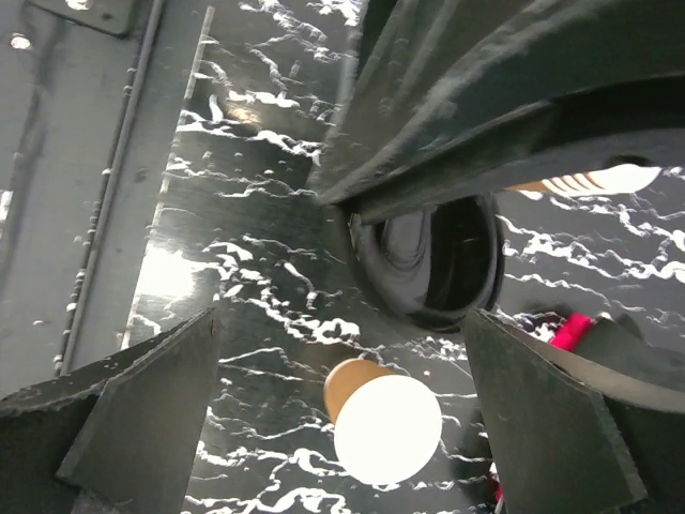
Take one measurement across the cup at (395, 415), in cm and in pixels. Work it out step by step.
True size ≈ 8.9 cm
Endpoints: (334, 430), (439, 406)
Size in pixels = √((439 - 334)² + (430 - 406)²) = 108 px
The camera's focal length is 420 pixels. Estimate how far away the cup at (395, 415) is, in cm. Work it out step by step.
Depth = focal length × true size / size in pixels = 420 × 8.9 / 108 = 34.6 cm
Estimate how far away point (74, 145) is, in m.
0.329
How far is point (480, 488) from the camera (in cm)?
47.1
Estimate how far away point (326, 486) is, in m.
0.416
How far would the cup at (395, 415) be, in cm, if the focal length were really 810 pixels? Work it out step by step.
Depth = focal length × true size / size in pixels = 810 × 8.9 / 108 = 66.8 cm
